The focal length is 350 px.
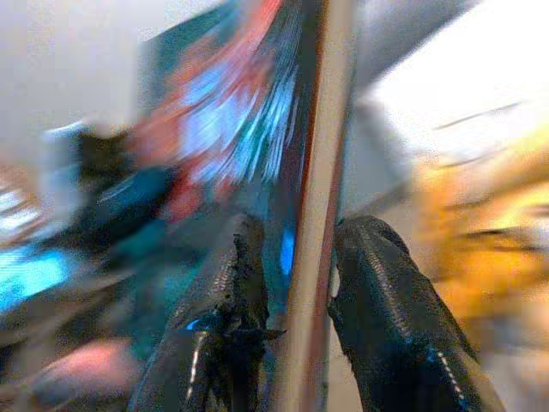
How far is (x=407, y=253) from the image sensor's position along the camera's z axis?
0.255 feet

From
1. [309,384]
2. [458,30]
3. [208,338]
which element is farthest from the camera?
[458,30]

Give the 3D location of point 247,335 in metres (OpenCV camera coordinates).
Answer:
(-0.005, 0.025, 0.066)

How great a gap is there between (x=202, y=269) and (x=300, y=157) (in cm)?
5.6

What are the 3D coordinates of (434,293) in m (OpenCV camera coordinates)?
(0.031, 0.017, 0.067)

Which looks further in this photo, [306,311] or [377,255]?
[306,311]

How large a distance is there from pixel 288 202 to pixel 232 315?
55 millimetres

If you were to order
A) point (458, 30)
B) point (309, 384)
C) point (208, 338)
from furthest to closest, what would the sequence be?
point (458, 30) > point (309, 384) > point (208, 338)

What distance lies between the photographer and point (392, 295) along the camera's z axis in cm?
6.5

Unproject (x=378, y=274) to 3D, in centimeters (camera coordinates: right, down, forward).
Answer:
(2.1, 1.4, 7.0)

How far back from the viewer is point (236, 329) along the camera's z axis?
64mm

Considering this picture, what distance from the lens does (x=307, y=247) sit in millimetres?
103

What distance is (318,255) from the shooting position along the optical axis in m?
0.101

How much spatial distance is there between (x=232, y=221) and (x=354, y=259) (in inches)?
1.29

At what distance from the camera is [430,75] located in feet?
2.786

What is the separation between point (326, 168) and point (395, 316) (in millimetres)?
55

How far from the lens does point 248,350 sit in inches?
2.61

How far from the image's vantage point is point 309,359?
0.094 meters

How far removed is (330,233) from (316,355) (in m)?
0.034

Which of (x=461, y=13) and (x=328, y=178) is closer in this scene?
(x=328, y=178)

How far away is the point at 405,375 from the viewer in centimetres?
5.8

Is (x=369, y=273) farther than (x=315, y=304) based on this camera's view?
No

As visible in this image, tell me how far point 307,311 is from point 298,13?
0.108 metres
